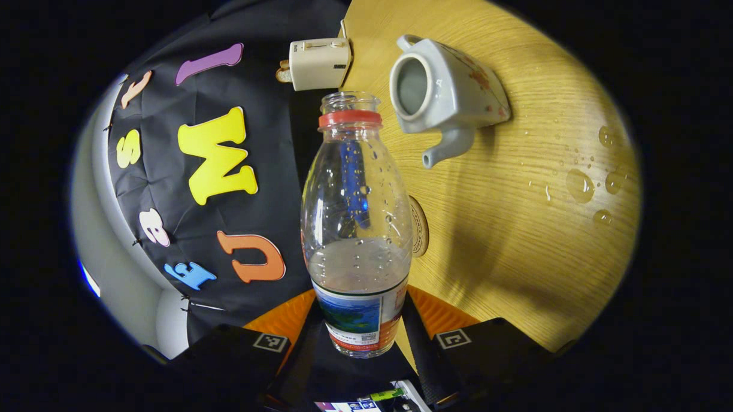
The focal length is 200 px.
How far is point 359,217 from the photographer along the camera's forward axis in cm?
8.2

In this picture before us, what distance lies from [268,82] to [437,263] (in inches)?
28.10

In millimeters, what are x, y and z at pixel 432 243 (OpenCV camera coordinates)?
(85, 54, 231)

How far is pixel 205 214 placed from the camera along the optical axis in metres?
0.534

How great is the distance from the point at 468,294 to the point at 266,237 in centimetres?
65.3

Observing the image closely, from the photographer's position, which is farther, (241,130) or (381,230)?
(241,130)

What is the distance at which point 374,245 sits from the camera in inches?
3.31

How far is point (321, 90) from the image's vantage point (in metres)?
0.498

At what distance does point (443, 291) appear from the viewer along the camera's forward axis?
215mm

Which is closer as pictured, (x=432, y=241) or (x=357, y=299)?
(x=357, y=299)

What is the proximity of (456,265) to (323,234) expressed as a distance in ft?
0.560

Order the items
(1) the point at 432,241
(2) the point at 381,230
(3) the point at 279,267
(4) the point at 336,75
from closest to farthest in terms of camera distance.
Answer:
(2) the point at 381,230 < (1) the point at 432,241 < (4) the point at 336,75 < (3) the point at 279,267

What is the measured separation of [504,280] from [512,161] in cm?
11.1

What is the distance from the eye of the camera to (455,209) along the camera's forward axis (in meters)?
0.182

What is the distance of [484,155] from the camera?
0.131 m

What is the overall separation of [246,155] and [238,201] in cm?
18.1

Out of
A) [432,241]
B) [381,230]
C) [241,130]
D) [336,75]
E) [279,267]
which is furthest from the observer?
[279,267]

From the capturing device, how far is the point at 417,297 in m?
0.114

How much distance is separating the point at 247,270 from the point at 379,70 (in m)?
0.876

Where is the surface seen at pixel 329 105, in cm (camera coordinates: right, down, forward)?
(-1.9, -5.8, 8.4)

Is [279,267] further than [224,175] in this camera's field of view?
Yes

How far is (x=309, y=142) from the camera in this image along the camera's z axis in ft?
1.769

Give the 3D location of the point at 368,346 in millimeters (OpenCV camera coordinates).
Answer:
(2, 113, 102)
